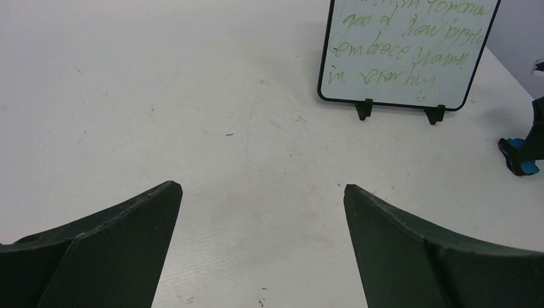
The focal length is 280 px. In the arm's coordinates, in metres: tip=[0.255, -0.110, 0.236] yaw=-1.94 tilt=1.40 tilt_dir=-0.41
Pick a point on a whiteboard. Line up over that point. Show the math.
Whiteboard: at (403, 49)
Spot straight below the gripper: (228, 258)
Error right in the picture ≈ 0.259 m
Error up in the picture ≈ 0.329 m
Picture right, in the arm's axes = (cos(yaw), sin(yaw)) = (cos(-1.94), sin(-1.94)) = (-0.361, -0.933)
Picture up, in the arm's axes = (-sin(yaw), cos(yaw)) = (0.933, -0.361)
Move = error right × picture right + error up × picture up = 0.259 × (-0.361, -0.933) + 0.329 × (0.933, -0.361) = (0.213, -0.360) m
Target = tip + move = (0.255, -0.110) + (0.213, -0.360) = (0.468, -0.470) m
Length of the move = √(0.213² + (-0.360)²) = 0.418 m
Already lined up (within 0.02 m)? 0.418 ≥ 0.02, so no
